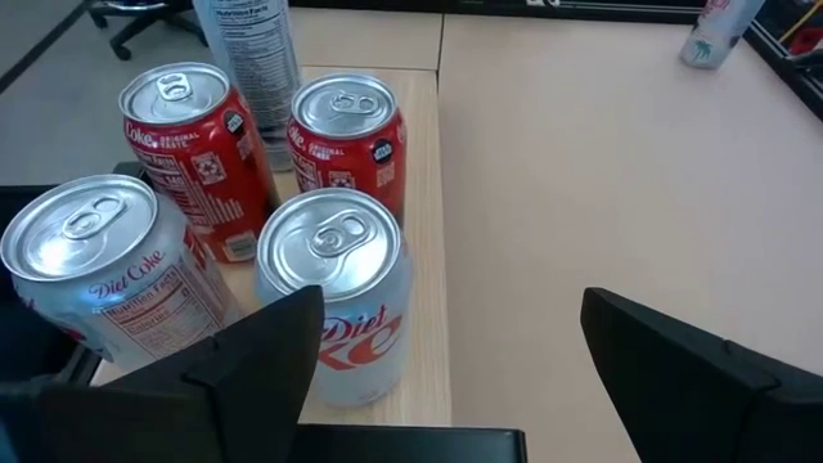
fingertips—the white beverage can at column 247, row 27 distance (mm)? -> 244 mm.
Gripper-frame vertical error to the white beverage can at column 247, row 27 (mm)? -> 85 mm up.
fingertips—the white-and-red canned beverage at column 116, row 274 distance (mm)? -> 144 mm.
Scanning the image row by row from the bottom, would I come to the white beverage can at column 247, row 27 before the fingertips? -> No.
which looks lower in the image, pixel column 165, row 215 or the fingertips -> The fingertips.
